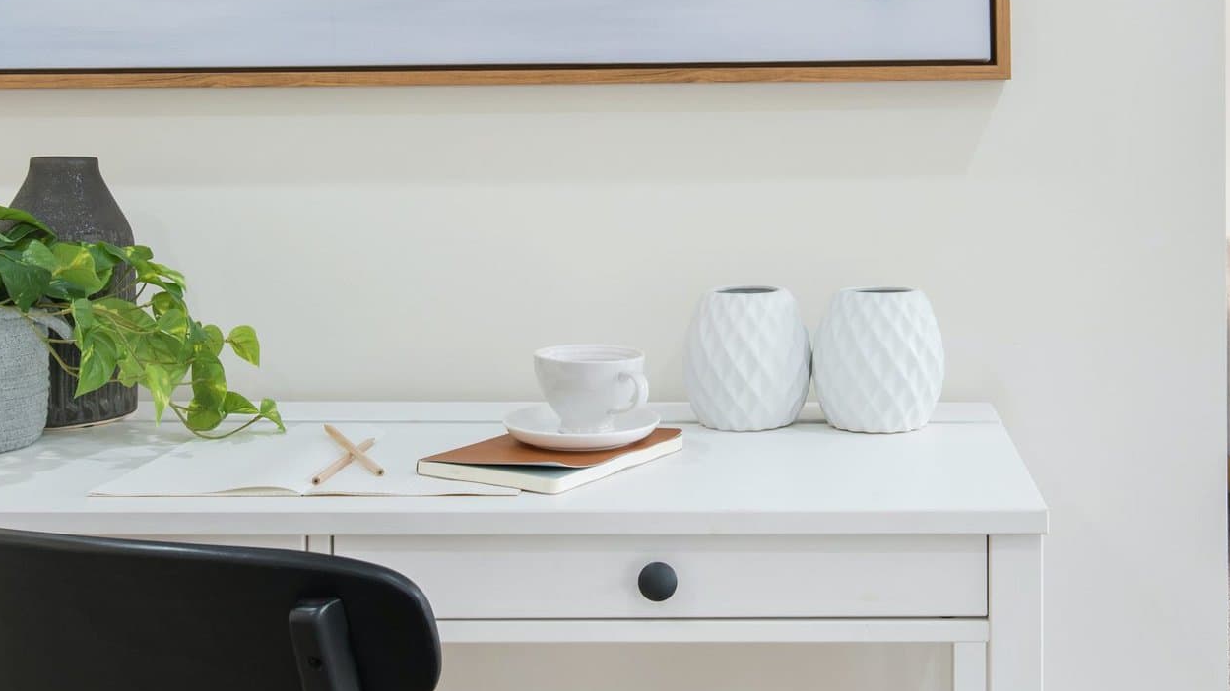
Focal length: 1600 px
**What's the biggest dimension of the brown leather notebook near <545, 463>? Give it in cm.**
approximately 20.9 cm

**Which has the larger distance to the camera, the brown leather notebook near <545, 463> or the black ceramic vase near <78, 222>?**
the black ceramic vase

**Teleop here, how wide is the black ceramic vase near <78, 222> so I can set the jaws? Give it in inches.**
approximately 4.8 in

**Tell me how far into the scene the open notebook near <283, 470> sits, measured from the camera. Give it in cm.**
approximately 127.9 cm

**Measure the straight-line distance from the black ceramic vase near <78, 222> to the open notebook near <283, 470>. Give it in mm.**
approximately 343 mm

